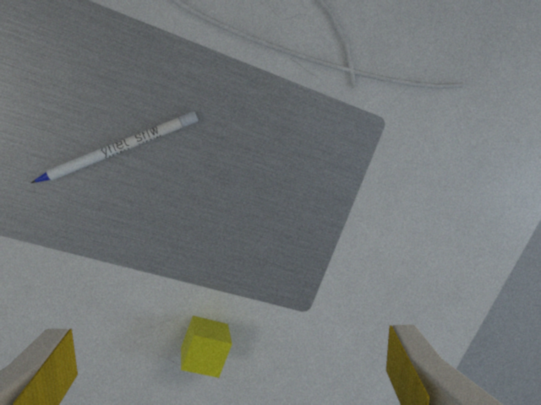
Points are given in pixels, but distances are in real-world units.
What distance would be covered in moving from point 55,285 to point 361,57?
34.1cm

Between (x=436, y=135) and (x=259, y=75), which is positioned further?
(x=436, y=135)

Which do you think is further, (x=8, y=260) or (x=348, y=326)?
(x=348, y=326)

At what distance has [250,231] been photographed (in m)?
0.426

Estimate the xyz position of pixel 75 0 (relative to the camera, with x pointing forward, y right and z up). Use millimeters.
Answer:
(350, -151, 157)

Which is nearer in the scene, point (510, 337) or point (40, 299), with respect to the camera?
point (40, 299)

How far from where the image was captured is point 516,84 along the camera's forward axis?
442 millimetres

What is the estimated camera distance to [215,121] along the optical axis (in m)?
0.394

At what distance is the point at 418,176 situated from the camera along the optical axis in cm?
44.6

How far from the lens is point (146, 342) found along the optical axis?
17.10 inches

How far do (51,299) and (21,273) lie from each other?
0.111 feet

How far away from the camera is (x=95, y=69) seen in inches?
14.38

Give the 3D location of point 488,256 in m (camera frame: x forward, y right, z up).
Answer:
(0.486, 0.234, -0.058)

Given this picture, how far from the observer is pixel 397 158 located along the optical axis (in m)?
0.437

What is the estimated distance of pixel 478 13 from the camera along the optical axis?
1.365 ft

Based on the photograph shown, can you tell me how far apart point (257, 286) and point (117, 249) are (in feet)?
0.446

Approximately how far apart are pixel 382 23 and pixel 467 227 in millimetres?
225
